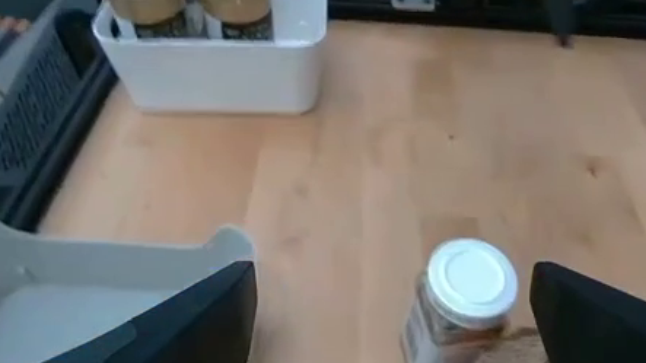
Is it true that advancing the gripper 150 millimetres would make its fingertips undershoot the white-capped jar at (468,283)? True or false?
false

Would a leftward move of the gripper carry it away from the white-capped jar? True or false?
true

